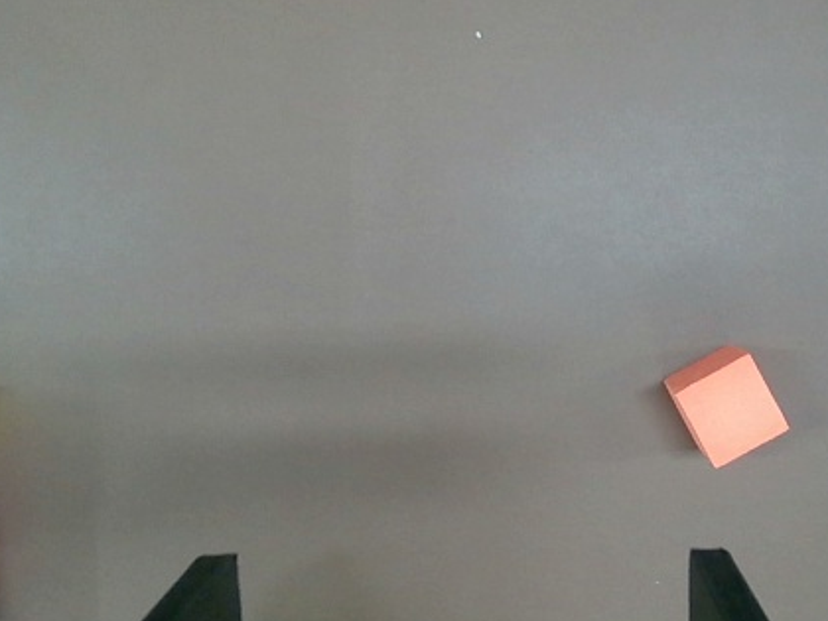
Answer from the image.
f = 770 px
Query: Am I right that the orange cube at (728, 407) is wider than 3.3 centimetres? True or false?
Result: True
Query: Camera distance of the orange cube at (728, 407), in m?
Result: 0.539
